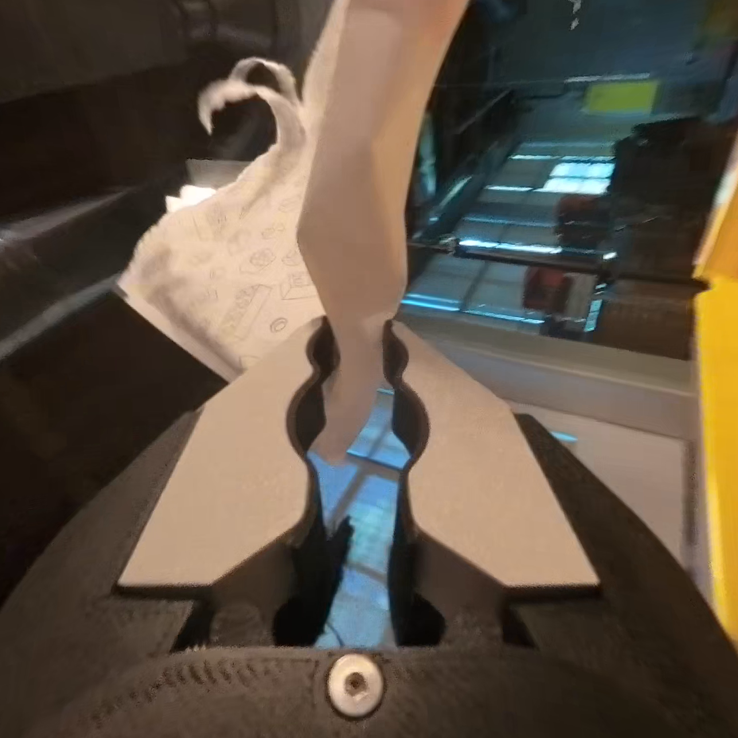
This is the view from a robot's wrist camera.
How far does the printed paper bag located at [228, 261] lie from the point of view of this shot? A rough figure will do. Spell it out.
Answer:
Twenty-one centimetres
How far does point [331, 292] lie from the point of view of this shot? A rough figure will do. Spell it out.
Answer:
Twelve centimetres
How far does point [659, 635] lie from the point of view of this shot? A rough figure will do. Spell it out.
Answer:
Six centimetres
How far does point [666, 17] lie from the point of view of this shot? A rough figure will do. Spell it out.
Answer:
Four hundred eleven centimetres
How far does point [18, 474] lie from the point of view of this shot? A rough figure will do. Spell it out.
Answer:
Two hundred forty-four centimetres
